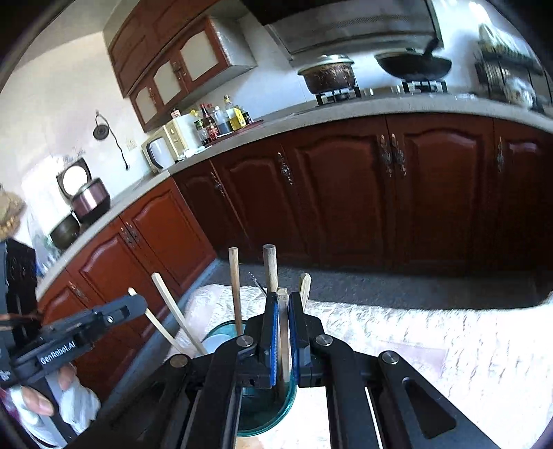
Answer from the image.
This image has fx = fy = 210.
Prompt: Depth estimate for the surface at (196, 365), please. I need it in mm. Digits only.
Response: 69

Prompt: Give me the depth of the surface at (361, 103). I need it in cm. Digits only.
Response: 51.5

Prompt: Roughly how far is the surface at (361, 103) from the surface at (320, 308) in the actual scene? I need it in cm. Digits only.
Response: 60.6

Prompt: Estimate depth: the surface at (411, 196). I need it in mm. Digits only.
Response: 648

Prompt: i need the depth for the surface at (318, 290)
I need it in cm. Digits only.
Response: 107.4

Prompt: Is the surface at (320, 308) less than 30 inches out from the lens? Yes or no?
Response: yes

